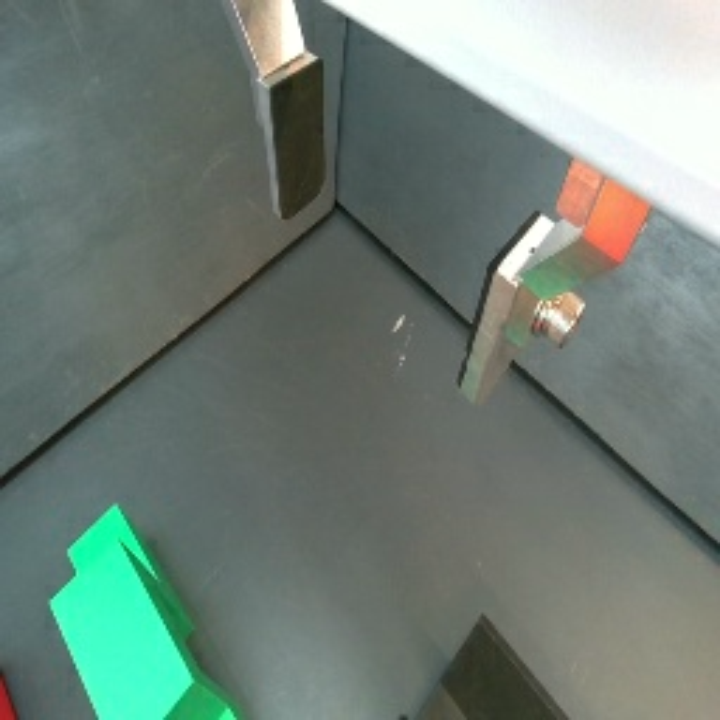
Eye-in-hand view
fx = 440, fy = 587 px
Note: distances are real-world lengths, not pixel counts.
line length point (271, 313) to point (37, 184) ... 0.18 meters
camera range to point (37, 184) ... 0.30 meters
measured depth of point (229, 243) ... 0.38 meters
depth to point (682, 338) ... 0.27 meters
